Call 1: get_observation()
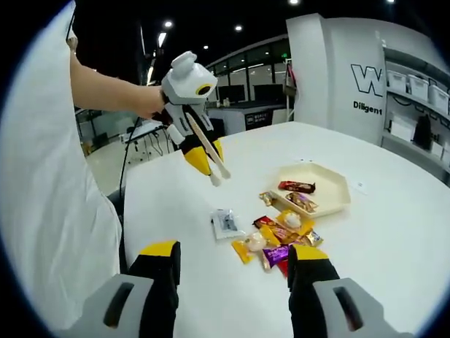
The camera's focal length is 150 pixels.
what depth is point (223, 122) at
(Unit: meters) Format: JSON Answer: {"value_m": 2.69}
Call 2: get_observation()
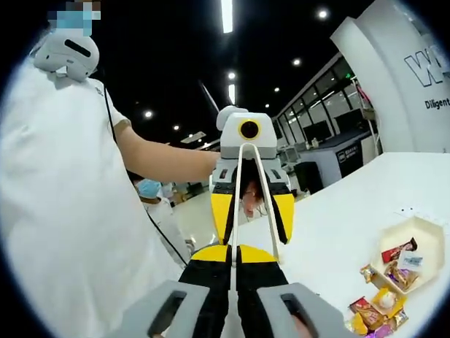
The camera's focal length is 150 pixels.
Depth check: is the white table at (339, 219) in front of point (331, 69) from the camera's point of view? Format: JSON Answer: {"value": true}
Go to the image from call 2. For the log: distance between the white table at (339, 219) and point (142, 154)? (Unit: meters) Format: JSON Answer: {"value_m": 0.60}
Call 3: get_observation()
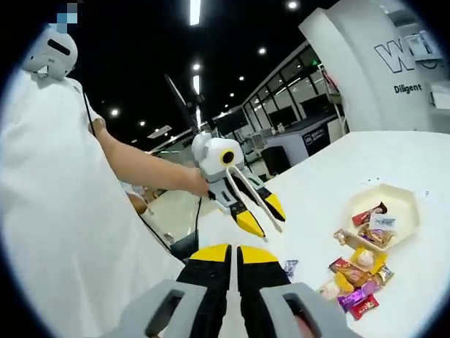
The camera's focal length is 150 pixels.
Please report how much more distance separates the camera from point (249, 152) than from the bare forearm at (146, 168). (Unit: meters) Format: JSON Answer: {"value_m": 4.36}
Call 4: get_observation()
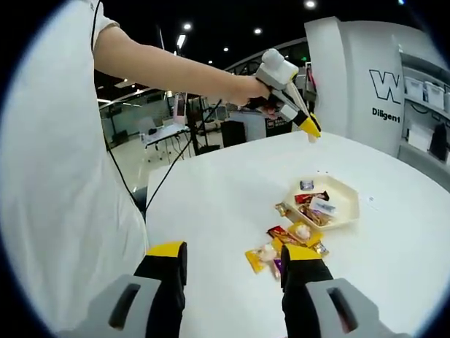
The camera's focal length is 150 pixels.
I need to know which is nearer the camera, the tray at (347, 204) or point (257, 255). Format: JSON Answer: {"value": "point (257, 255)"}
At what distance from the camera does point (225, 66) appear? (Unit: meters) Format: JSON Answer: {"value_m": 4.72}
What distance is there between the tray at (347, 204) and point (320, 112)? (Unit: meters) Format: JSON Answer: {"value_m": 2.36}
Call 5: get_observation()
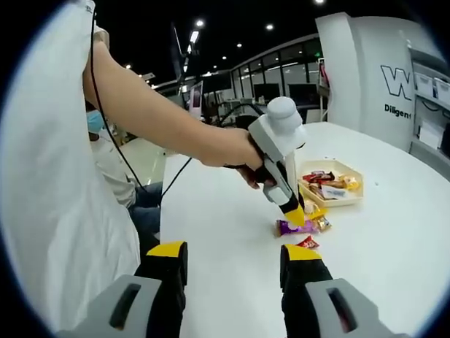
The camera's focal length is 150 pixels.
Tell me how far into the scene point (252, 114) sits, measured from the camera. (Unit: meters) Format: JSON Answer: {"value_m": 2.89}
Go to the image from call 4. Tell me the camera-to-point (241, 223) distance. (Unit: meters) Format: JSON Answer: {"value_m": 0.35}
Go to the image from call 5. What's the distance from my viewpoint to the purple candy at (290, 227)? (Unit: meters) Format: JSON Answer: {"value_m": 0.25}
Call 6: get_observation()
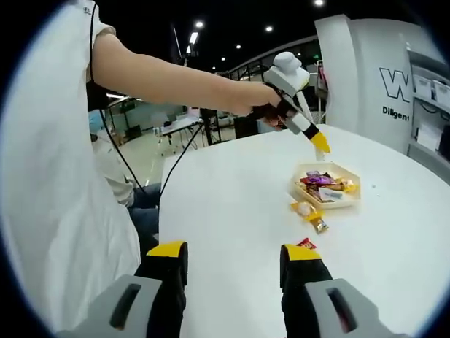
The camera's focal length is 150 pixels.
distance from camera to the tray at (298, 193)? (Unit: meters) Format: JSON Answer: {"value_m": 0.36}
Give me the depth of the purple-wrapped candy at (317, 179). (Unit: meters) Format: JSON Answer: {"value_m": 0.35}
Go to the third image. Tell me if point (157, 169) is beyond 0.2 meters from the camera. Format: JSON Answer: {"value": true}
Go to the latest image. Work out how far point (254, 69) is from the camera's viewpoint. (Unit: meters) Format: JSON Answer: {"value_m": 4.44}
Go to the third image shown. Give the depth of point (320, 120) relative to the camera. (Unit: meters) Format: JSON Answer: {"value_m": 2.01}
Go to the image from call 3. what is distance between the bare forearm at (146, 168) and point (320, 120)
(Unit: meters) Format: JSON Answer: {"value_m": 2.50}
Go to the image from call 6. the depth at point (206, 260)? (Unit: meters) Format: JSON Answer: {"value_m": 0.24}
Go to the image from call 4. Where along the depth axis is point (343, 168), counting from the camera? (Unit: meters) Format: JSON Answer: {"value_m": 0.48}
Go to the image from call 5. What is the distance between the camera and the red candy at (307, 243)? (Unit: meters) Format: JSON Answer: {"value_m": 0.22}
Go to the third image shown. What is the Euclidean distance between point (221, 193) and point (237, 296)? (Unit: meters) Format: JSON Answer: {"value_m": 0.23}
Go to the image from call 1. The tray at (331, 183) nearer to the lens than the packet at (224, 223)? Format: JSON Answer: {"value": false}
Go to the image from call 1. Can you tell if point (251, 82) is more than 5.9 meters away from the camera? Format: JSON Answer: {"value": false}
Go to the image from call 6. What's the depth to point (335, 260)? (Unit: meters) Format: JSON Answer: {"value_m": 0.18}
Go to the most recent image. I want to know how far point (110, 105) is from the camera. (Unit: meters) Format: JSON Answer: {"value_m": 4.25}
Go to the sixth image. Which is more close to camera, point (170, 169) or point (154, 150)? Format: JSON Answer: {"value": "point (170, 169)"}
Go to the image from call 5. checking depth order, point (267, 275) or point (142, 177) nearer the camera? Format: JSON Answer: {"value": "point (267, 275)"}
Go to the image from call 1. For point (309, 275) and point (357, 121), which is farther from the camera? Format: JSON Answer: {"value": "point (357, 121)"}
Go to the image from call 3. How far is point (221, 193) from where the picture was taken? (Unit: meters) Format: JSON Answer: {"value_m": 0.26}
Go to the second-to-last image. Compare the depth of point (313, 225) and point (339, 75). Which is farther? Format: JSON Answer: {"value": "point (339, 75)"}
